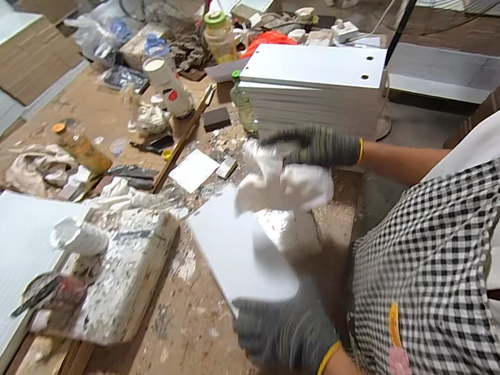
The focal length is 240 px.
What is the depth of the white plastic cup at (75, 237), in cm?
52.2
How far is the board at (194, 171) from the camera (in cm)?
78.0
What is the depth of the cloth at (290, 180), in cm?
38.9
